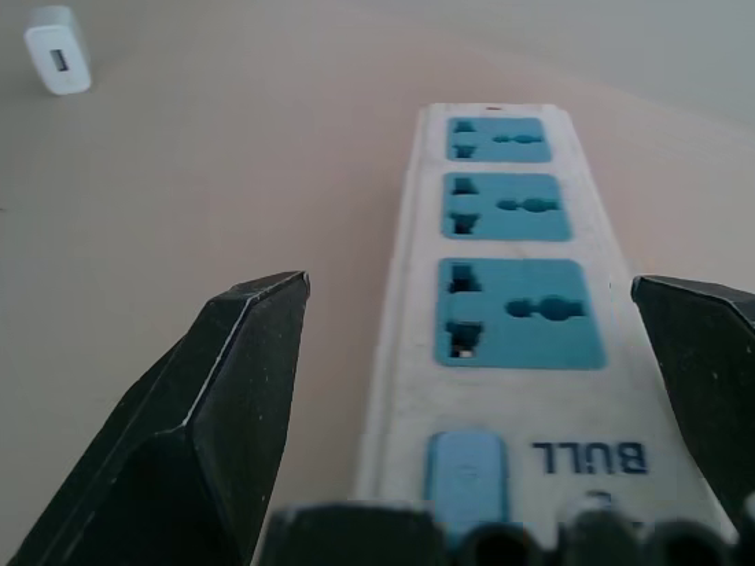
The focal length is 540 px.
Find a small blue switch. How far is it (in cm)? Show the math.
Location: (466, 471)
Edge pixels: (424, 489), (506, 485)
Size in the image = sqrt((506 - 424)^2 + (489 - 485)^2) = 82 px
Actual size: about 1.2 cm
Depth = focal length * actual size / size in the image = 540 * 1.2 / 82 = 7.9 cm
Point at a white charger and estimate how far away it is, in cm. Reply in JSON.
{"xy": [59, 51], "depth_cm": 30.1}
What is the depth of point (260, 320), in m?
0.078
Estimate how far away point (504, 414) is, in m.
0.088
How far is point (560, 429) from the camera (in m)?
0.087
